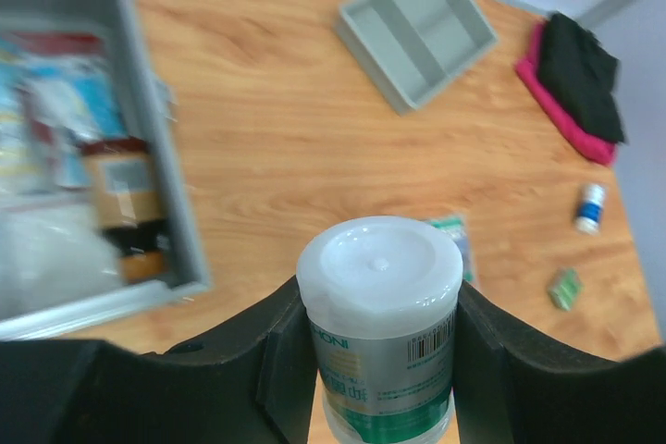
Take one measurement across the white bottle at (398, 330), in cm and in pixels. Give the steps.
Physical span ≈ 3.7 cm
Endpoints: (312, 330), (453, 330)
Span in the image = 453 - 312 = 141 px
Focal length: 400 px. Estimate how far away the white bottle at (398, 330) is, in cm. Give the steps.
Distance = focal length * physical span / span in the image = 400 * 3.7 / 141 = 10.5 cm
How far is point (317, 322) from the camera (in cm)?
10.3
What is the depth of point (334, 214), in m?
0.42
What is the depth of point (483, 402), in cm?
8.5
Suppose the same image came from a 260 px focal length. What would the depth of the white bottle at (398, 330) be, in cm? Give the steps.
Distance = focal length * physical span / span in the image = 260 * 3.7 / 141 = 6.8 cm
